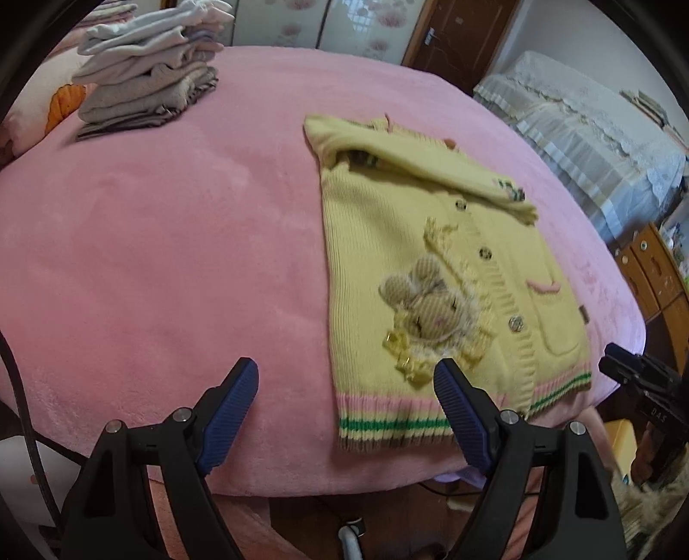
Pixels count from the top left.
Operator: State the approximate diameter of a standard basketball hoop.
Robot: A standard basketball hoop is about 46 centimetres (18 inches) in diameter.
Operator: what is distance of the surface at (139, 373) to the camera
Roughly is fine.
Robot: ~11 cm
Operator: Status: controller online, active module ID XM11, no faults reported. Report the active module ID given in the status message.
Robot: Module ID XM11
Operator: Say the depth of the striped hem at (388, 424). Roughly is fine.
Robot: ~13 cm
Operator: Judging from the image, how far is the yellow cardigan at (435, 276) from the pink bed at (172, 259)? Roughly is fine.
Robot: ~18 cm
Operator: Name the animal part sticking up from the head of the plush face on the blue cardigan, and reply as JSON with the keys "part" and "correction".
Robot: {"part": "ears", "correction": "The cardigan is yellow, not blue."}
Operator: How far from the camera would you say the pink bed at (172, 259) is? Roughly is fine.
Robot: ~16 cm
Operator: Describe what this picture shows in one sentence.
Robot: A partly folded yellow knit cardigan with an animal face on it lies on a pink surface near a stack of folded clothes, with black gripper jaws in the foreground.
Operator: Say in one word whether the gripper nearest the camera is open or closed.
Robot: Open
